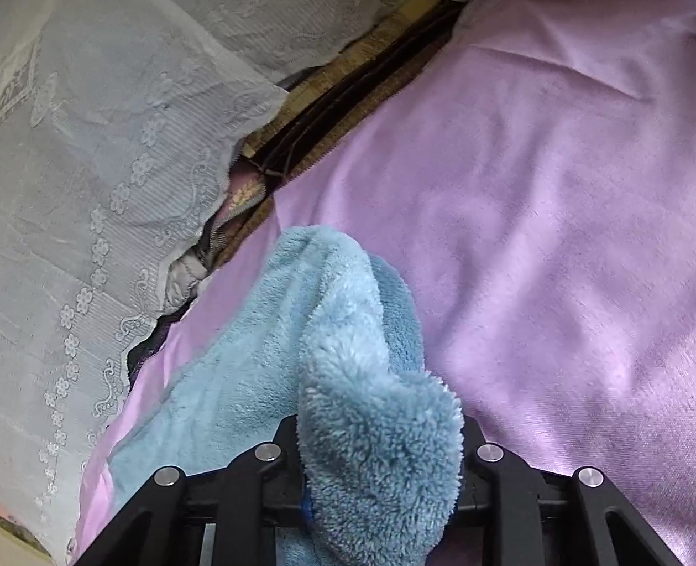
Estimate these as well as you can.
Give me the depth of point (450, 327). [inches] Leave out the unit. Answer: 4.9
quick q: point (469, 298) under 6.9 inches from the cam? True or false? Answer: true
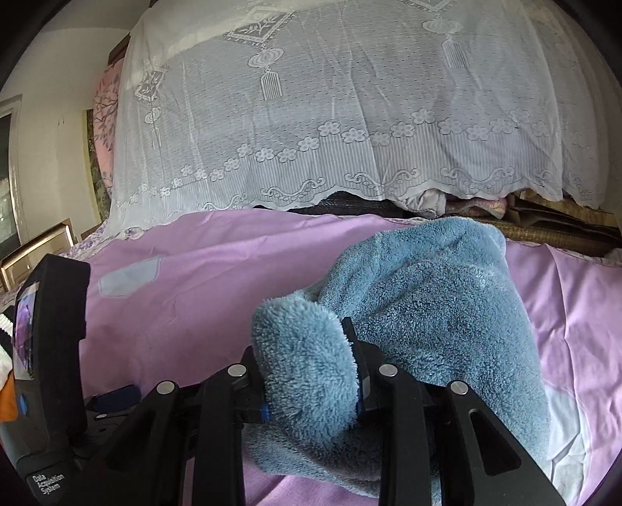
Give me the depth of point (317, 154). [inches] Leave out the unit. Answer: 20.7
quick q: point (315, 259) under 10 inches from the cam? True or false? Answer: false
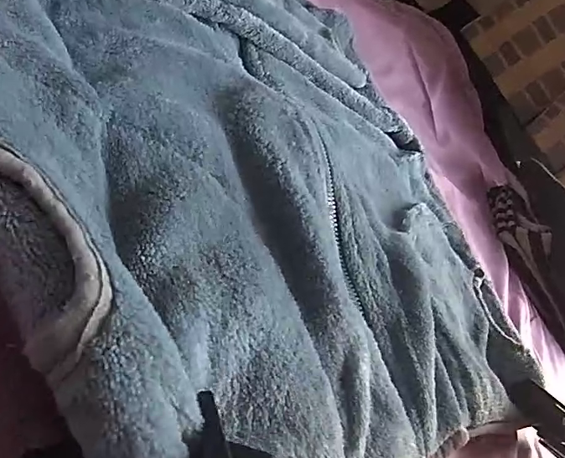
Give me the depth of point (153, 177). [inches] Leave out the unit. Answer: 6.3
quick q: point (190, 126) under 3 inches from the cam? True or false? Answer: false
